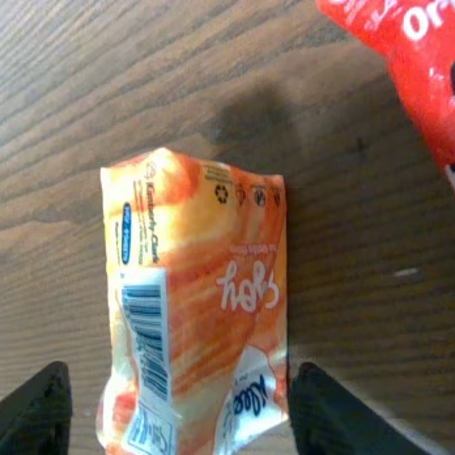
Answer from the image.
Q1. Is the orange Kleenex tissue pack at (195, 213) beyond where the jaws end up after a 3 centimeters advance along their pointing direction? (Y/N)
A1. N

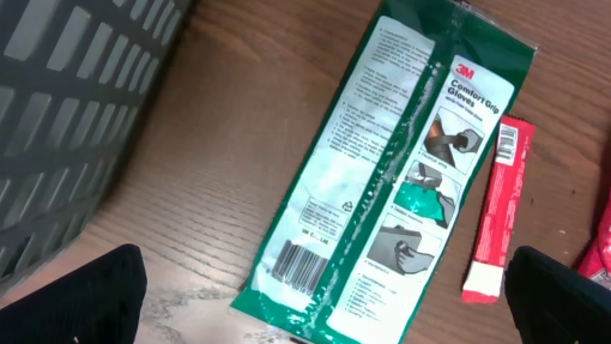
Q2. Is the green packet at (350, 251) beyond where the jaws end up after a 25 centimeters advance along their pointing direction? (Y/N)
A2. N

